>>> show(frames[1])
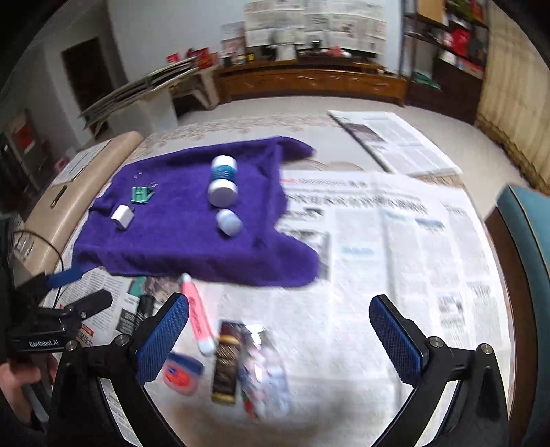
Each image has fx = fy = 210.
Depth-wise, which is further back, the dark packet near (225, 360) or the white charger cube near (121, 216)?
the white charger cube
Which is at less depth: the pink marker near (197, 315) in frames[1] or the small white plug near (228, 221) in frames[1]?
the pink marker
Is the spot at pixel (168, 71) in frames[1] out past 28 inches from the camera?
yes
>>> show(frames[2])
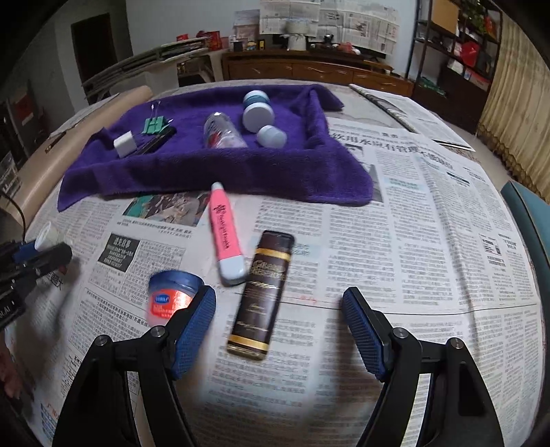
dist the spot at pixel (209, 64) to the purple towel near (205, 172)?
82.5 inches
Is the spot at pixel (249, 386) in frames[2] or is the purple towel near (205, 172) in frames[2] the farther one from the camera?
the purple towel near (205, 172) in frames[2]
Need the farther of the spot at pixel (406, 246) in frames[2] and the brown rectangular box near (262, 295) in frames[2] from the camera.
the spot at pixel (406, 246) in frames[2]
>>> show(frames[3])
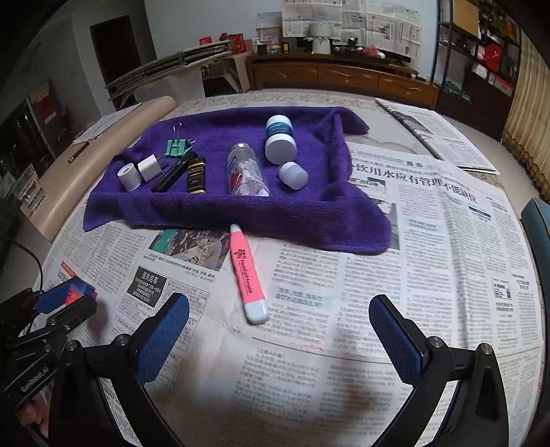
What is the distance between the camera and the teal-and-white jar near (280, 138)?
8.4 inches
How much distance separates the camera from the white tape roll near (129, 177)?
9.2 inches
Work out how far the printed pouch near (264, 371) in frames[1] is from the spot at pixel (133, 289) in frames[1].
7.5 inches
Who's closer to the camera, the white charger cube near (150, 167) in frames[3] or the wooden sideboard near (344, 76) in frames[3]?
the white charger cube
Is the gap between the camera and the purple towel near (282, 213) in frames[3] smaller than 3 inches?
no
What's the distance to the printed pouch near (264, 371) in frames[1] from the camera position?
5.3 inches
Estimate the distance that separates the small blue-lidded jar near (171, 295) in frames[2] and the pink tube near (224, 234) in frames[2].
2.1 inches
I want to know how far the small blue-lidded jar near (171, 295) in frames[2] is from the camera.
4.0 inches
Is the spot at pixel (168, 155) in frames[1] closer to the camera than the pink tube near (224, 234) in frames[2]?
no
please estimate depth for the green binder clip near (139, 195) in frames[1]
11.7 inches
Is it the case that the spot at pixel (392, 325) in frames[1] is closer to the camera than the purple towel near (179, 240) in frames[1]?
yes
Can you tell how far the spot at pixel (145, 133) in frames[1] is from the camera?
49.0 inches
